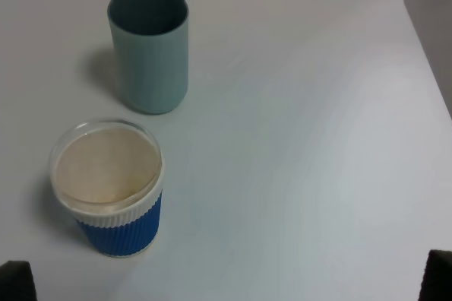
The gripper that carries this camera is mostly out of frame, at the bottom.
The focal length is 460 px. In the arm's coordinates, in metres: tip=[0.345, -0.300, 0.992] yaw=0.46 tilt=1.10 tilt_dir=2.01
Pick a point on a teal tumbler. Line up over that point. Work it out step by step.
Teal tumbler: pixel (150, 53)
Spot straight below the gripper: below the image
Gap right in the image: about -0.048 m
Gap up in the image: about 0.277 m
Image right, in the arm's axes = (cos(yaw), sin(yaw)) = (cos(0.46), sin(0.46)) = (0.896, 0.444)
Image up, in the arm's axes = (-sin(yaw), cos(yaw)) = (-0.444, 0.896)
Move = gap right * image right + gap up * image up = -0.048 * (0.896, 0.444) + 0.277 * (-0.444, 0.896) = (-0.166, 0.227) m
New position = tip + move = (0.345, -0.300) + (-0.166, 0.227) = (0.179, -0.073) m
Distance to move = sqrt((-0.166)^2 + 0.227^2) = 0.281 m
Lined up before the move (within 0.02 m)? 0.281 >= 0.02, so no
